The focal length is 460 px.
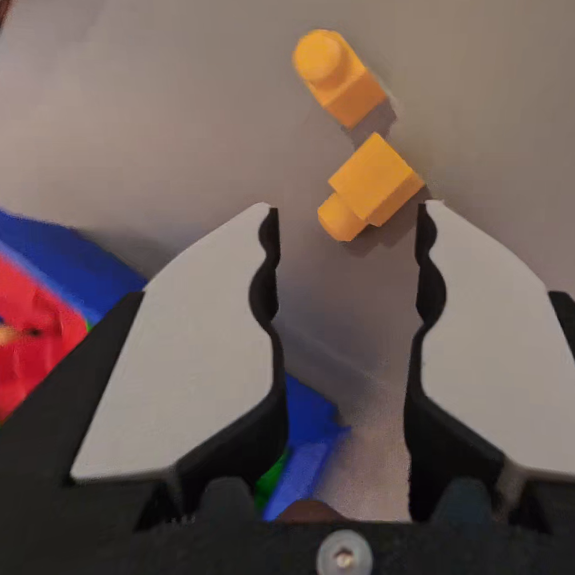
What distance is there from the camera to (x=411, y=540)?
2.06 inches

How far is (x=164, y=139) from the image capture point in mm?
348

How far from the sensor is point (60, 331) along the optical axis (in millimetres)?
362

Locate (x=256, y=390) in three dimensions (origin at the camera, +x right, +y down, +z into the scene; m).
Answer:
(-0.004, 0.015, 0.076)

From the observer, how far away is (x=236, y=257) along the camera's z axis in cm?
10.4

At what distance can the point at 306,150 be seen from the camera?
0.955 feet

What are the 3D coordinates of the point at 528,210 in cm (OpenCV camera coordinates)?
(13.0, -4.2, 22.7)

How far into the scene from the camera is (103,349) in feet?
0.283

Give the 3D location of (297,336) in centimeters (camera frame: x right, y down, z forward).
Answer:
(1.0, 2.9, 29.4)

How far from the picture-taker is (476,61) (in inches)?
9.34

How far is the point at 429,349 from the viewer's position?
7.8 centimetres

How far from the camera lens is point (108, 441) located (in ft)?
0.236
